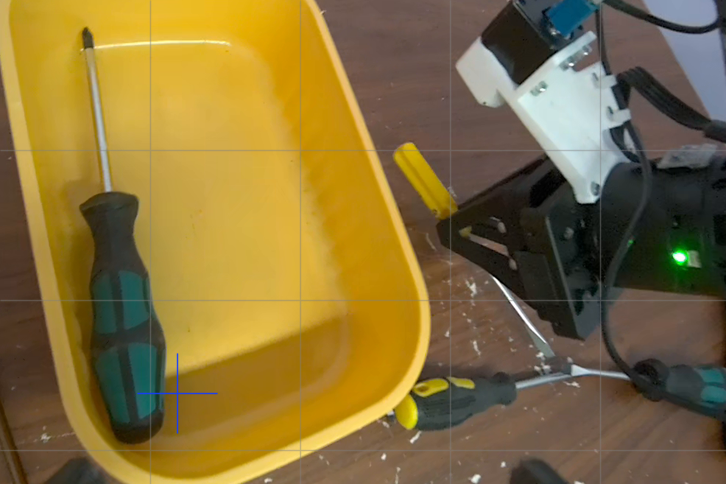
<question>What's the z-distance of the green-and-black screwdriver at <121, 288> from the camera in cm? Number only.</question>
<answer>22.6</answer>
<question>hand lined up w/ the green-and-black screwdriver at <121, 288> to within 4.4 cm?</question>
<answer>No.</answer>
